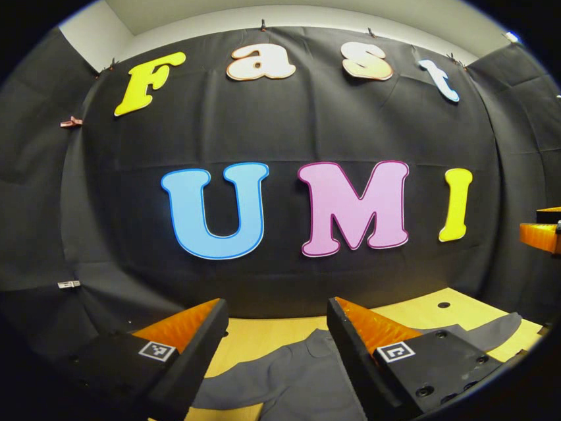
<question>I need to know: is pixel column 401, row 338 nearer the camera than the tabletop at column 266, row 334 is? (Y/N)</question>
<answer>Y</answer>
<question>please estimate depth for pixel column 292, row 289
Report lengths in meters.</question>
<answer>0.664 m</answer>
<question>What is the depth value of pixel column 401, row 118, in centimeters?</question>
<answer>56.3 cm</answer>
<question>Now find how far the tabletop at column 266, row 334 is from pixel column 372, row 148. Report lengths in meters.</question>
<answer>0.779 m</answer>
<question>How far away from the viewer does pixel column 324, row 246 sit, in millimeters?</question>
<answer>624 mm</answer>
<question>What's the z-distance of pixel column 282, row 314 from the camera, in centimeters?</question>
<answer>70.5 cm</answer>
